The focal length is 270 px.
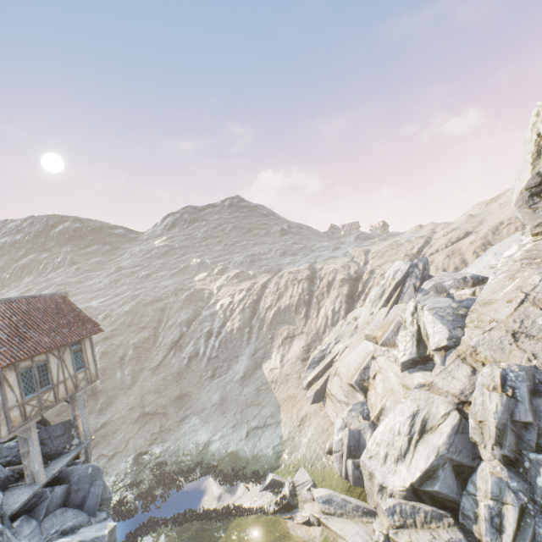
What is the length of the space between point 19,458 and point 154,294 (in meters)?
45.4

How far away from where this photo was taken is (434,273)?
109 feet

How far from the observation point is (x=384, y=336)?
75.7 ft

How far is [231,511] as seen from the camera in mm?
17062

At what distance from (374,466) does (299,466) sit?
660 centimetres

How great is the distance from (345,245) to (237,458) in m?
62.1

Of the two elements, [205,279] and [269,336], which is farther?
[205,279]

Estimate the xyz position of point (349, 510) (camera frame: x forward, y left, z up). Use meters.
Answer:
(14.66, -4.24, -12.94)

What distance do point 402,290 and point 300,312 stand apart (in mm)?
17706

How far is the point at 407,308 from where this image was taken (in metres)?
20.9

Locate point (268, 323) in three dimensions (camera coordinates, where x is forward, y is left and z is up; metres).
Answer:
(40.44, 0.44, -7.77)

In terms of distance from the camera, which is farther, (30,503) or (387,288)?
(387,288)

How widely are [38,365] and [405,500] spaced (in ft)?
62.2

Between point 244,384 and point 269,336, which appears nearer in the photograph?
point 244,384

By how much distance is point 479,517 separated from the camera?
10953mm

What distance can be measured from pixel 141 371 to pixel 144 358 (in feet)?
8.19

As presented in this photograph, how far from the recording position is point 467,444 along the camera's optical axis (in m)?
13.0

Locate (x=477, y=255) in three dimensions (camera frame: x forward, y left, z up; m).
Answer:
(32.12, -24.45, 1.86)

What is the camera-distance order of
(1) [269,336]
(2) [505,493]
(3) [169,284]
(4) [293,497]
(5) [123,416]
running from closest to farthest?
(2) [505,493] < (4) [293,497] < (5) [123,416] < (1) [269,336] < (3) [169,284]

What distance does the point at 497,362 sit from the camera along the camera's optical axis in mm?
14000

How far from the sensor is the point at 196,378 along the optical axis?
3359 cm

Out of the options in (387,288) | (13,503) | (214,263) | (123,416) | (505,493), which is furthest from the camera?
(214,263)

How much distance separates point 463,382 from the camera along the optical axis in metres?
14.9
